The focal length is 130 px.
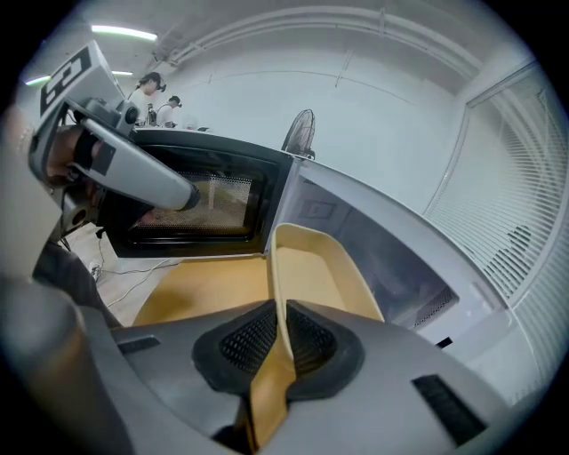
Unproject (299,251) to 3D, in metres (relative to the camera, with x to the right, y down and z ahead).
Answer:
(0.021, 0.031, 0.190)

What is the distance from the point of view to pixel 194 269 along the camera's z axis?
0.811 ft

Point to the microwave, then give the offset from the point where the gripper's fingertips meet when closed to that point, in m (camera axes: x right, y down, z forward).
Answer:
(401,259), offset (0.332, 0.026, 0.194)

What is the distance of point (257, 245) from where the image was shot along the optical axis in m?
0.32

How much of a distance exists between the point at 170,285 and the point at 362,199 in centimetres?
34.3

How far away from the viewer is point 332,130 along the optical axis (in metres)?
1.16

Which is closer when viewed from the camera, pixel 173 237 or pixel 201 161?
pixel 201 161

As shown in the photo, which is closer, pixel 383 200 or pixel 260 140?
pixel 383 200

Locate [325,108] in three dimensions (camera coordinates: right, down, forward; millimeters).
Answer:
(459, -1359, 1157)

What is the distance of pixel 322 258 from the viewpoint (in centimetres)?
19.8

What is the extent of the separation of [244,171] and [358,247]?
0.40m

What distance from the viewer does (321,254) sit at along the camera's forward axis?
0.20m

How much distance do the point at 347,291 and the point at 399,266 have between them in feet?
0.93

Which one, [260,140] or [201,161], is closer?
[201,161]

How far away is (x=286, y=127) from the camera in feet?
4.67

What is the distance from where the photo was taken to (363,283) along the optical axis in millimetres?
147

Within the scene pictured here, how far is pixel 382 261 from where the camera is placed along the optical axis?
34.5cm

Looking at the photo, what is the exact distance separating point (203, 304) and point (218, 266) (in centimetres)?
9.4

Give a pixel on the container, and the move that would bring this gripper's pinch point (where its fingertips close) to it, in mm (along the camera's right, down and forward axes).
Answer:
[314,266], offset (49, -3, 77)
